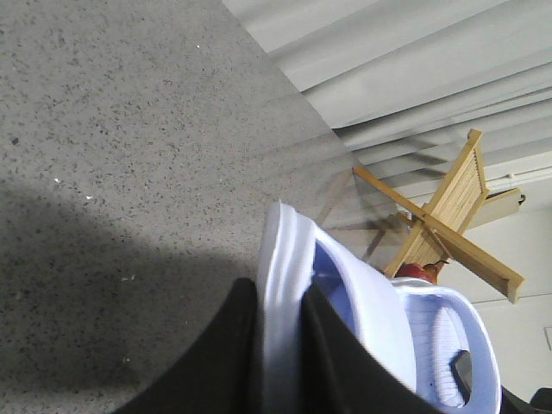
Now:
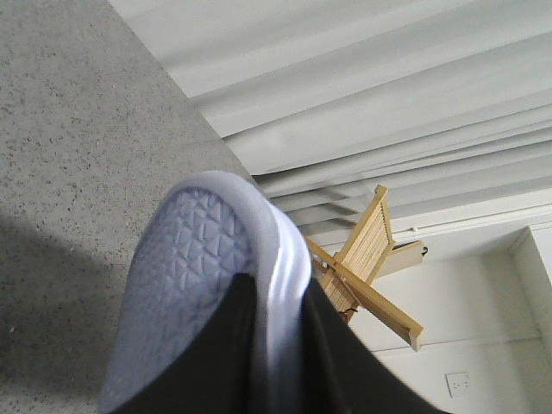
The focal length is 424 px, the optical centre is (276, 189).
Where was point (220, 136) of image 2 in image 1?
[299, 90]
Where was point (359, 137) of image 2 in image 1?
[449, 78]
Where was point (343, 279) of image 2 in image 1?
[433, 231]
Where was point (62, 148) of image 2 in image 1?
[159, 111]
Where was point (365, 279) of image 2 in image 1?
[456, 229]
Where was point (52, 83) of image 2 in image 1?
[144, 47]
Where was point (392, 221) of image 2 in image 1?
[486, 168]
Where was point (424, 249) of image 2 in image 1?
[522, 197]
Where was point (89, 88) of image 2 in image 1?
[176, 50]
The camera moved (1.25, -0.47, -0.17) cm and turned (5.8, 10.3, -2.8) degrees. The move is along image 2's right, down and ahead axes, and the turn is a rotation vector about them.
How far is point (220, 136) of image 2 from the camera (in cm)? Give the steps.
Match in image 1: (299, 90)
Lens distortion: small
With the camera's turn undone = (299, 90) rotated by (-5.8, -10.3, 2.8) degrees = (226, 133)
Disparity in x = 226 − 220 = 6 px, too small to triangulate
Depth ≈ 77.0 cm
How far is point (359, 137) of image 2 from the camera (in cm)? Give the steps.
Match in image 1: (449, 78)
Lens distortion: small
With the camera's turn undone = (449, 78) rotated by (-5.8, -10.3, 2.8) degrees = (367, 134)
Disparity in x = 367 − 359 = 8 px, too small to triangulate
Depth ≈ 83.4 cm
